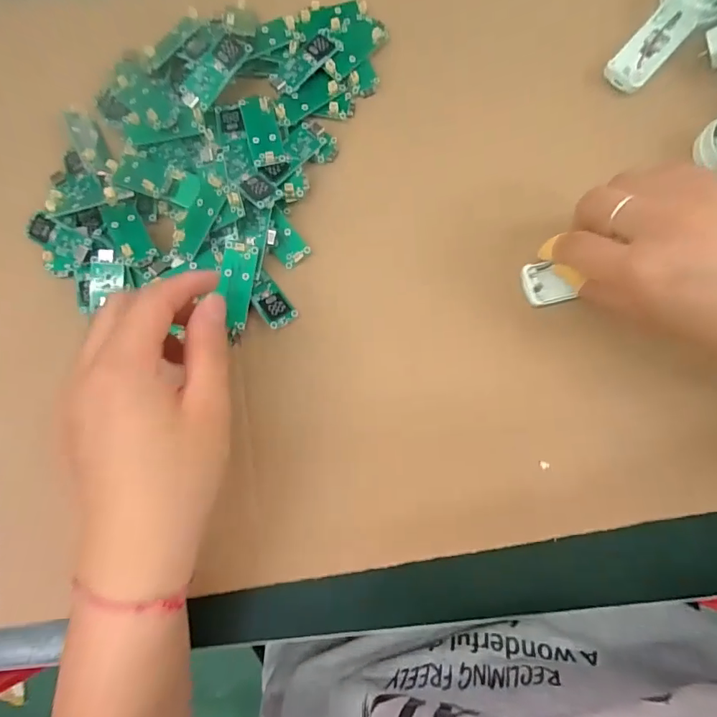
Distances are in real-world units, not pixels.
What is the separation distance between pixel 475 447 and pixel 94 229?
26.0cm

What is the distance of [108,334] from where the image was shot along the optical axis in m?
0.183

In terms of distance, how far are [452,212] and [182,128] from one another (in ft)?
0.557

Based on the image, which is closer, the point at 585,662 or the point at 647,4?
the point at 585,662

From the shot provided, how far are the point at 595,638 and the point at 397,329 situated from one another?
0.723ft

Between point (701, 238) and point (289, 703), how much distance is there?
0.331m

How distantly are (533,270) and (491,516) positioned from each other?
14.1 cm

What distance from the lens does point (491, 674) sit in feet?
0.835

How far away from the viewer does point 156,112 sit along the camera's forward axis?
271 mm

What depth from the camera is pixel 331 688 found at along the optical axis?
28.4cm

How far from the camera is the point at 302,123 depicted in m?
0.283

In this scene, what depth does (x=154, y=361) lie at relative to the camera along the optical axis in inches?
7.40

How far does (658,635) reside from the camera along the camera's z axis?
286 millimetres

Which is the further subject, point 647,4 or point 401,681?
point 647,4

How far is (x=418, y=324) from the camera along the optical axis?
0.899 feet

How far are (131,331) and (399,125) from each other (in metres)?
0.209

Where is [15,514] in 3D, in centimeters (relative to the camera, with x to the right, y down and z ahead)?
(-20.5, 9.3, 27.4)

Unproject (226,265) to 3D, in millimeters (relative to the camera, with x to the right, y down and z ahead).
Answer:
(-75, -53, 261)

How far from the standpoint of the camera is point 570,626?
28.0 centimetres

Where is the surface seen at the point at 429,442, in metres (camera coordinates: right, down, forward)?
(0.042, 0.049, 0.266)
